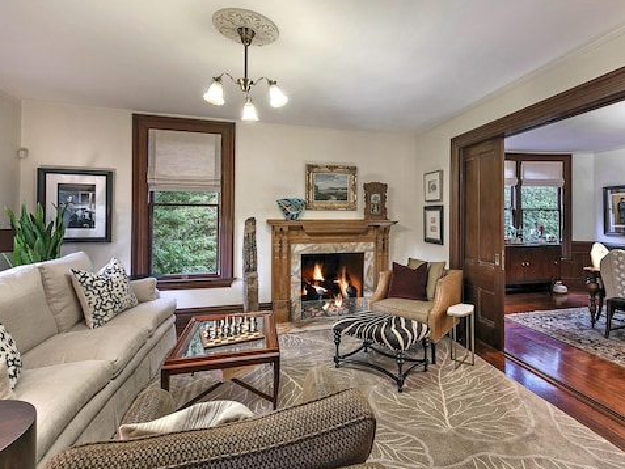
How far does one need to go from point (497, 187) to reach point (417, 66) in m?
1.51

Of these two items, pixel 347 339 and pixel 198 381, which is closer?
pixel 198 381

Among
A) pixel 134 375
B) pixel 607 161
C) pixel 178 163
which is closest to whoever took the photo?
pixel 134 375

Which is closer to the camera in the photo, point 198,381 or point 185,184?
point 198,381

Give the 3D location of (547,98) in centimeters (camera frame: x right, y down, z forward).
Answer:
(196, -113, 272)

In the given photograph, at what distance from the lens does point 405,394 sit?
102 inches

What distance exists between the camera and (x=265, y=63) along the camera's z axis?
2.96m

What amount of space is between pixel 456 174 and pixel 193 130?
11.0 feet

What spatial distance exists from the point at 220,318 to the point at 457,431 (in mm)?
2029

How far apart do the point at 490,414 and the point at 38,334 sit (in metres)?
3.11

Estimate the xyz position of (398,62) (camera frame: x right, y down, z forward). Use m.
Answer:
(0.72, -1.39, 2.77)

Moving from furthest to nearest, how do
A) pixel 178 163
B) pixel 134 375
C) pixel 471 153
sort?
pixel 178 163 → pixel 471 153 → pixel 134 375

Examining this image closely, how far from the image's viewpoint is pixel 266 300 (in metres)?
4.81

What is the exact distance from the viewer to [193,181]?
4.62 metres

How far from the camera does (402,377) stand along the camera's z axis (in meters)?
2.73

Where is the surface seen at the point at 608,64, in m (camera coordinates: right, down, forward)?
(2.04, -1.17, 2.20)

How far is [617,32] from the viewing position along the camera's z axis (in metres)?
2.12

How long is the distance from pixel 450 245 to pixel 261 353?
111 inches

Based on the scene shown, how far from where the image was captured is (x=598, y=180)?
6.09 meters

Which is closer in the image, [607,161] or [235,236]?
[235,236]

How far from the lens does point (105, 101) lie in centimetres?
414

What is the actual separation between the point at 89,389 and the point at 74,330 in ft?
3.30

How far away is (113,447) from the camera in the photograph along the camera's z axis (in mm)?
720
